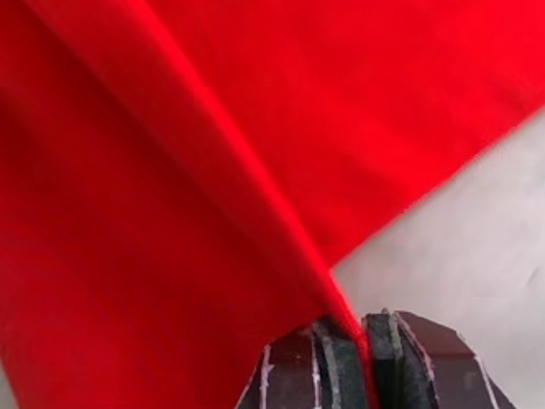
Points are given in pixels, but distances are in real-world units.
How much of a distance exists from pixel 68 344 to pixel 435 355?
2.22 inches

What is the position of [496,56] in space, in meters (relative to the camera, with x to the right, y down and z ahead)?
(0.043, -0.028, 0.123)

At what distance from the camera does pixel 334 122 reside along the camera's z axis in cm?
11.6

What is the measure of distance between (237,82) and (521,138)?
56 mm

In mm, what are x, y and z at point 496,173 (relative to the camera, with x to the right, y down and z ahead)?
(44, -6, 125)

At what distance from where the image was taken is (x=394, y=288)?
0.120m

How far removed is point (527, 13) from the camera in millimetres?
126

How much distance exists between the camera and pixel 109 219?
0.102 m

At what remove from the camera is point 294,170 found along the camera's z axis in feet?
0.365

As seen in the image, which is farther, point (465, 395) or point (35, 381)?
point (35, 381)

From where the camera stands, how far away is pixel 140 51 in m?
0.099

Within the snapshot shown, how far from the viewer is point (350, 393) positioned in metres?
0.073

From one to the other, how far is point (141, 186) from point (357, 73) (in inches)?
1.78

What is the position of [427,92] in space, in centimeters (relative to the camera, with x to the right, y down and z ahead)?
(2.9, -2.0, 12.0)

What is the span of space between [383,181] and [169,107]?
3.9cm

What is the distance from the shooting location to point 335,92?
118 millimetres

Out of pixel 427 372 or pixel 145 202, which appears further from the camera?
pixel 145 202

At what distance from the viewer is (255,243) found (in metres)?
0.099

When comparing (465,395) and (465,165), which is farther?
(465,165)

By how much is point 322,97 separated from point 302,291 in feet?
0.127

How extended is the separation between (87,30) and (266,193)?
0.036 meters
